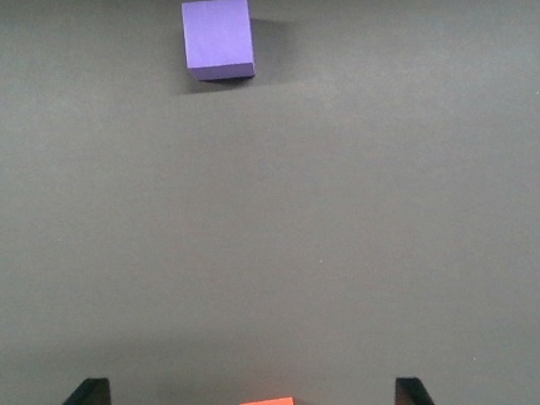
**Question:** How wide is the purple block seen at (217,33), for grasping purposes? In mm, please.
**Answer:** 59mm

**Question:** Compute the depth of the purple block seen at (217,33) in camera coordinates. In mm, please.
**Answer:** 440mm

